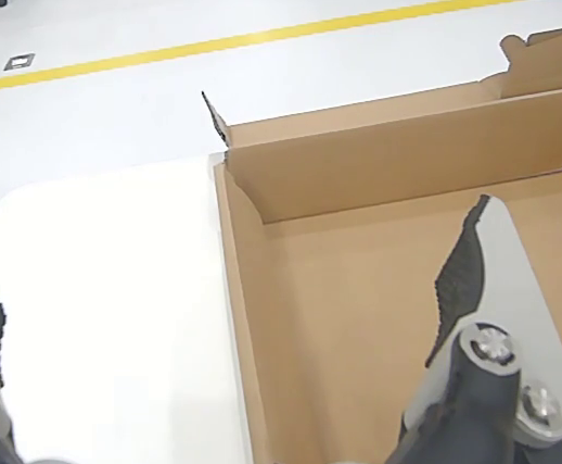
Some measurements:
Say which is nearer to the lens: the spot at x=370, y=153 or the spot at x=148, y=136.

the spot at x=370, y=153

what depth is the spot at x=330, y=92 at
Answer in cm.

176.2 cm

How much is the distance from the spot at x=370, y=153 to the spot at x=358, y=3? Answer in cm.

200.9 cm

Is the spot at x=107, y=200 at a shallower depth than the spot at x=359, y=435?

no

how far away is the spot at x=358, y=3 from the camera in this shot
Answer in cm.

217.3 cm

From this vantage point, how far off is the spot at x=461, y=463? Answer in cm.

7.6 cm

